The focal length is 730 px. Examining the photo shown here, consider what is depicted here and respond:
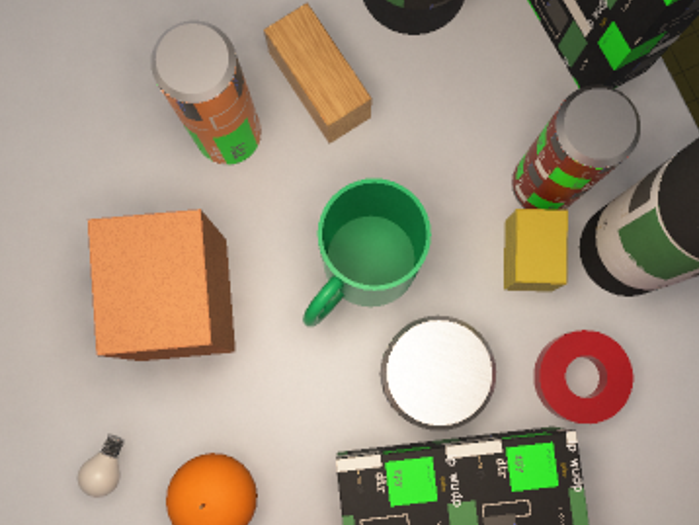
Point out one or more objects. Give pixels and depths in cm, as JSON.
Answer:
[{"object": "block", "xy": [535, 250], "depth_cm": 53.7}, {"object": "bulb", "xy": [102, 469], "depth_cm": 52.8}]

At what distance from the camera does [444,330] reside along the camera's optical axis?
0.536m

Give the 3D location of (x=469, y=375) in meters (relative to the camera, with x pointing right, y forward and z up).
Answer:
(0.088, 0.531, -0.083)

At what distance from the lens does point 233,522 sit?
1.630ft

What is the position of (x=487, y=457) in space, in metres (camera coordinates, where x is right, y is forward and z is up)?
(0.095, 0.494, -0.135)

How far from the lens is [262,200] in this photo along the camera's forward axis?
59.0 cm

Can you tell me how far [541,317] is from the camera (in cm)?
57.3

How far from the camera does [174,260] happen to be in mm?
480

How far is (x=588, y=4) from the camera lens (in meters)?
0.534

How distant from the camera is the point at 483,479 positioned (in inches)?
19.36

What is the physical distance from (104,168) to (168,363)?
0.164m

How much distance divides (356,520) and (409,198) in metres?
0.221

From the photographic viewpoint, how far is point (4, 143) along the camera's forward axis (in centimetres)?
59.9
